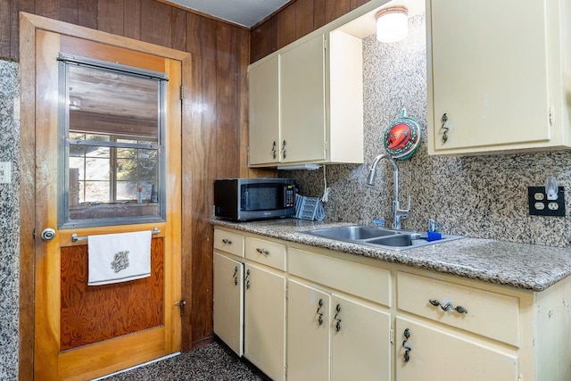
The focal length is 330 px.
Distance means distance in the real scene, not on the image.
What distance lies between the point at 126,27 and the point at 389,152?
6.17 feet

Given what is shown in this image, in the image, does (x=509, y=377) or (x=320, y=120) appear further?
(x=320, y=120)

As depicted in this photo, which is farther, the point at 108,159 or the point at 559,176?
the point at 108,159

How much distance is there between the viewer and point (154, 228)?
225 centimetres

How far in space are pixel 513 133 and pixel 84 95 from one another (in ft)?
7.44

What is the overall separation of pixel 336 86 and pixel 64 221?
181cm

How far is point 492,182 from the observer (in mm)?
1531

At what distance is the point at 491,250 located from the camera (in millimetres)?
1296

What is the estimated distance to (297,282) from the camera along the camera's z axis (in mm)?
1719

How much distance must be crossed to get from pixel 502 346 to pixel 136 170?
2131 mm

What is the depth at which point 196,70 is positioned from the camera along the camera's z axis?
245 cm

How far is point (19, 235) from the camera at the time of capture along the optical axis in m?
1.82

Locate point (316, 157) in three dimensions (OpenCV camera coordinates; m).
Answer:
(0.19, -0.21, 2.05)

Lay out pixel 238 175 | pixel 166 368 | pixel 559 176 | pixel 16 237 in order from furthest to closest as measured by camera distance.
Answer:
pixel 238 175 > pixel 166 368 > pixel 16 237 > pixel 559 176

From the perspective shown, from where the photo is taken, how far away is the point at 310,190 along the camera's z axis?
8.39ft

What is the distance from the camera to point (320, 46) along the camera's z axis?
6.62ft

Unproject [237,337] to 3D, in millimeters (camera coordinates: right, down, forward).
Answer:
(-312, 963, 2156)

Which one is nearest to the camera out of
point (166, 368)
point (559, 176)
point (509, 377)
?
point (509, 377)

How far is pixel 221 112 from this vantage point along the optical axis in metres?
2.58

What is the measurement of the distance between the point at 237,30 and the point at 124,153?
1362 millimetres

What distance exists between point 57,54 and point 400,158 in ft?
6.84

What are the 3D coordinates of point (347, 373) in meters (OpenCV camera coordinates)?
(0.27, 0.80, 1.45)
